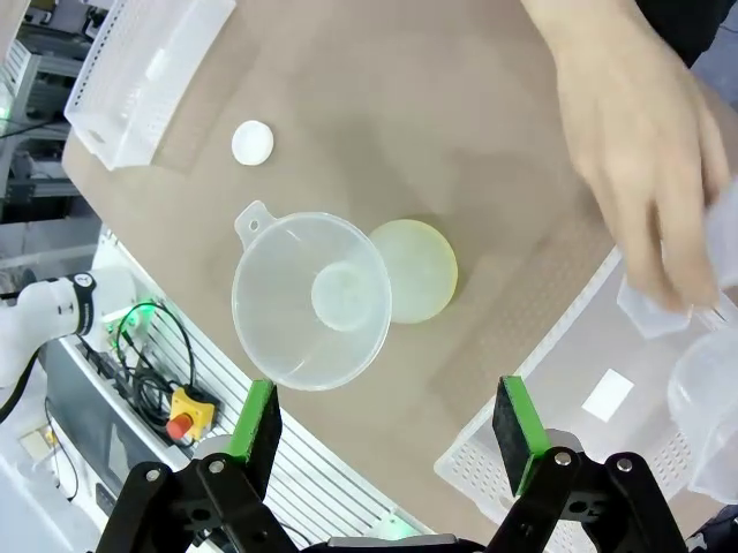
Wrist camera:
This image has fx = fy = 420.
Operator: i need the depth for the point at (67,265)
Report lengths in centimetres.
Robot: Its depth is about 210.5 centimetres.
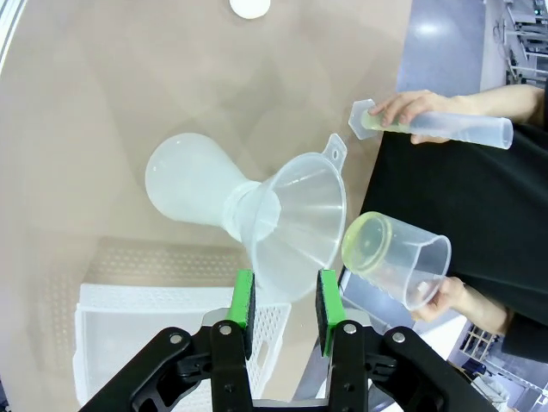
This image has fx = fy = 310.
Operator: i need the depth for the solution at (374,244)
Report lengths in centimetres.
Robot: Its depth is about 37.9 centimetres.
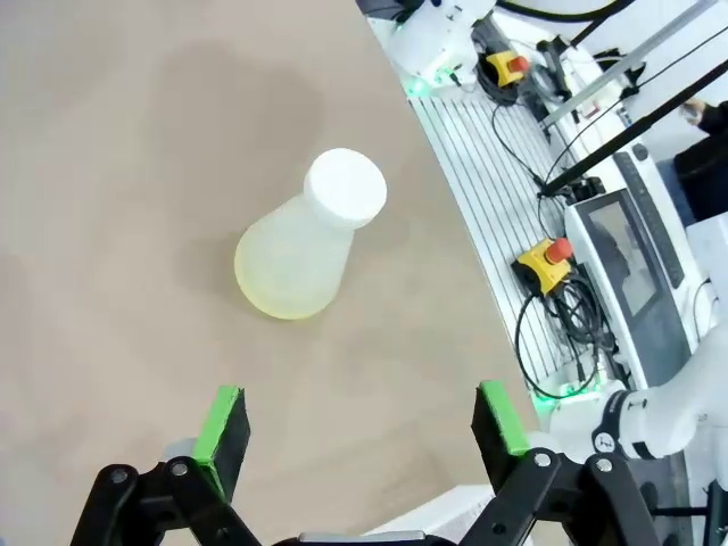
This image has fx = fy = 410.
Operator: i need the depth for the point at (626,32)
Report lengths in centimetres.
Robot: Its depth is about 181.1 centimetres.
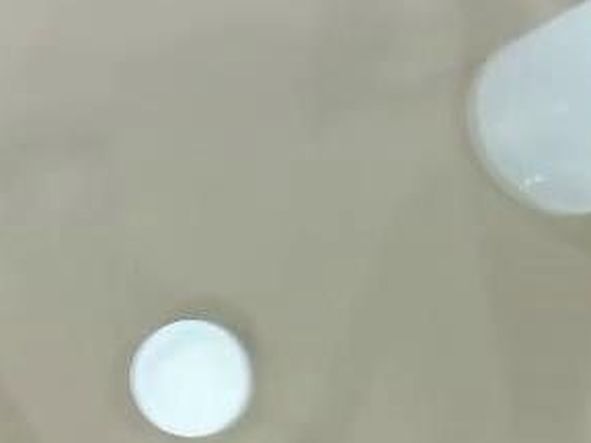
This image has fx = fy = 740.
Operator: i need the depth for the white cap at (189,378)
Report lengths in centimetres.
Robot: Its depth is about 33.4 centimetres.
